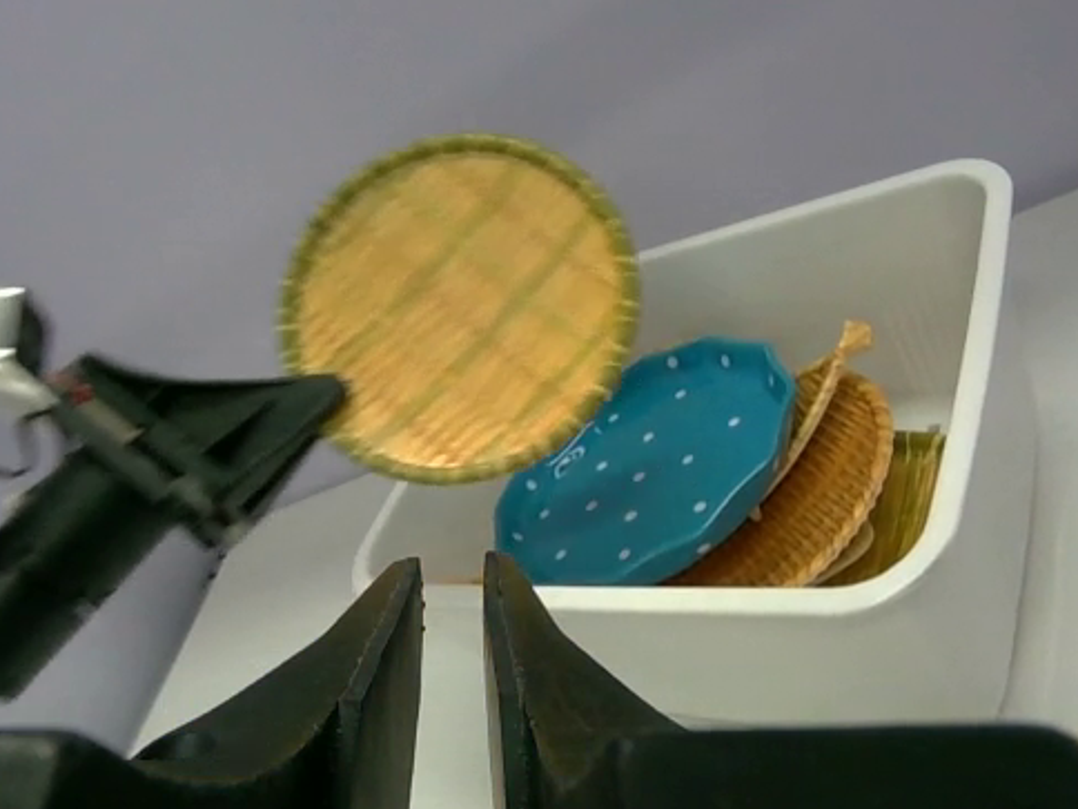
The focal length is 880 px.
Move the bin at (814,642), not the camera: which way, horizontally, gets it centred in the image?
A: right B: left
B
The teal plate at (647,466) stays put; if you carried the bin at (814,642) there, would you move it right or left across the image?
A: right B: left
B
Based on the photo, is the held plate at (462,306) narrow enough to grip with fingers that open to 230 millimeters?
A: No B: Yes
B
Judging by the photo, is the held plate at (462,306) more to the left or more to the right than the bin at (814,642)?
A: left B: right
A
In the image, is the teal plate at (647,466) down or up with respect to the held plate at (462,306)?
A: up B: down
B
To land on the held plate at (462,306), should the bin at (814,642) move up or down on screen?
A: down B: up
B
